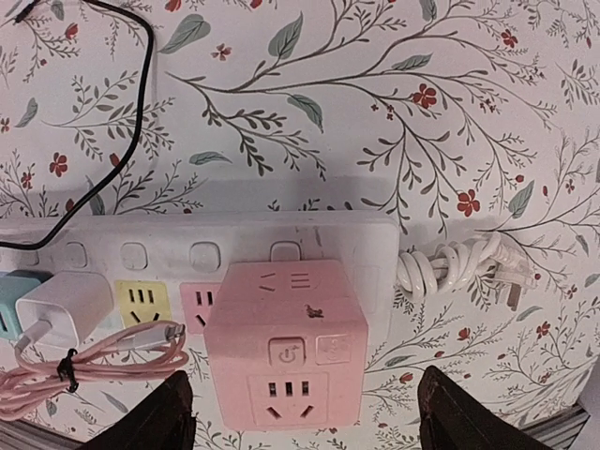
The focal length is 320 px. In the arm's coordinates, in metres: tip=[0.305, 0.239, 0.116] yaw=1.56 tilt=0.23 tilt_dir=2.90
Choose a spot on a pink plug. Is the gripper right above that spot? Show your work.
Pink plug: at (286, 332)
Going straight down, the gripper lands at: (302, 359)
Offset right in the image ≈ -0.006 m
Offset up in the image ≈ 0.011 m
Image right, in the arm's axes = (cos(yaw), sin(yaw)) = (cos(1.56), sin(1.56)) = (0.011, 1.000)
Image up, in the arm's axes = (-sin(yaw), cos(yaw)) = (-1.000, 0.011)
Move = offset right × image right + offset up × image up = -0.006 × (0.011, 1.000) + 0.011 × (-1.000, 0.011) = (-0.011, -0.006) m
Target = tip + move = (0.305, 0.239) + (-0.011, -0.006) = (0.294, 0.233) m
Length of the move = √((-0.011)² + (-0.006)²) = 0.013 m
Lined up (within 0.02 m)? 0.013 < 0.02, so yes
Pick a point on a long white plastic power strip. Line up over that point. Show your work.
Long white plastic power strip: at (173, 250)
Going straight down, the gripper lands at: (302, 359)
Offset right in the image ≈ -0.064 m
Offset up in the image ≈ 0.025 m
Image right, in the arm's axes = (cos(yaw), sin(yaw)) = (cos(1.56), sin(1.56)) = (0.011, 1.000)
Image up, in the arm's axes = (-sin(yaw), cos(yaw)) = (-1.000, 0.011)
Move = offset right × image right + offset up × image up = -0.064 × (0.011, 1.000) + 0.025 × (-1.000, 0.011) = (-0.026, -0.064) m
Target = tip + move = (0.305, 0.239) + (-0.026, -0.064) = (0.279, 0.175) m
Length of the move = √((-0.026)² + (-0.064)²) = 0.069 m
Lined up already (within 0.02 m)? 0.069 ≥ 0.02, so no
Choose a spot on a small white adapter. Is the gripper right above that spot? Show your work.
Small white adapter: at (73, 300)
Going straight down, the gripper lands at: (302, 359)
Offset right in the image ≈ -0.117 m
Offset up in the image ≈ 0.007 m
Image right, in the arm's axes = (cos(yaw), sin(yaw)) = (cos(1.56), sin(1.56)) = (0.011, 1.000)
Image up, in the arm's axes = (-sin(yaw), cos(yaw)) = (-1.000, 0.011)
Move = offset right × image right + offset up × image up = -0.117 × (0.011, 1.000) + 0.007 × (-1.000, 0.011) = (-0.008, -0.117) m
Target = tip + move = (0.305, 0.239) + (-0.008, -0.117) = (0.297, 0.122) m
Length of the move = √((-0.008)² + (-0.117)²) = 0.117 m
Lined up (within 0.02 m)? 0.117 ≥ 0.02, so no
